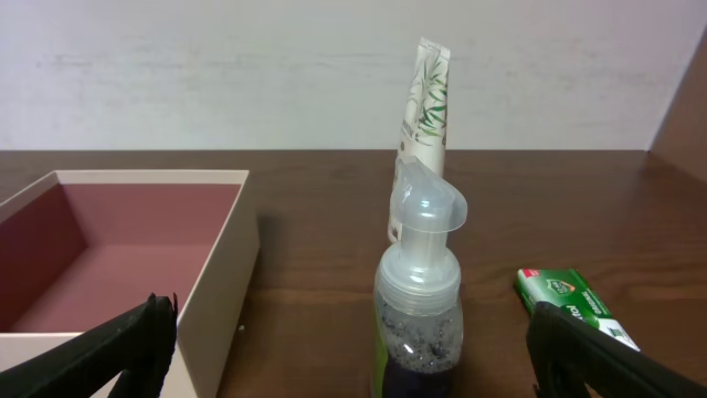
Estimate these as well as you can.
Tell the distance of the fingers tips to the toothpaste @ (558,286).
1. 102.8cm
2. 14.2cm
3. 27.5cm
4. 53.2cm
3
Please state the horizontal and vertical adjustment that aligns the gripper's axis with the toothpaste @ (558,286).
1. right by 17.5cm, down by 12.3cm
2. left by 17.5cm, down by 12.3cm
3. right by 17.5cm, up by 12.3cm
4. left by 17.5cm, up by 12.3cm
1
